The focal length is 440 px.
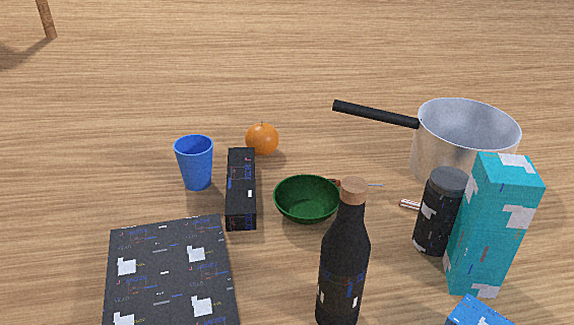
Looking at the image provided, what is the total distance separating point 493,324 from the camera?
525 millimetres

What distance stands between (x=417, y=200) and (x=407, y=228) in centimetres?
8.0

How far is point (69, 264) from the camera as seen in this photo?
684 millimetres

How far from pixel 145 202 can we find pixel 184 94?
15.56 inches

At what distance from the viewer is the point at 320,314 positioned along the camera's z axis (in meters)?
0.582

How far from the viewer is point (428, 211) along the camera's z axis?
25.65 inches

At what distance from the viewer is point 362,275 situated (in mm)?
530

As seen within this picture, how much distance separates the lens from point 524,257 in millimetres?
694

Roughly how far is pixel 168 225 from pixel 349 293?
0.313 metres

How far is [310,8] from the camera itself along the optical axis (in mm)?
1720

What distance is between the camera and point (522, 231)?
547mm

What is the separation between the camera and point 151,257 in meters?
0.655

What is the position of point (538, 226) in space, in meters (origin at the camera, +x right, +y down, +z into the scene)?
(0.453, 0.117, 0.752)

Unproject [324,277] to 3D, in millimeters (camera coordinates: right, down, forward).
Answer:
(47, 140, 539)

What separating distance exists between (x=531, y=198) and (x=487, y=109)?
41.8 cm

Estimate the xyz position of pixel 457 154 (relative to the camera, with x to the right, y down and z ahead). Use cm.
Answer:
(30.5, -1.4, 76.1)
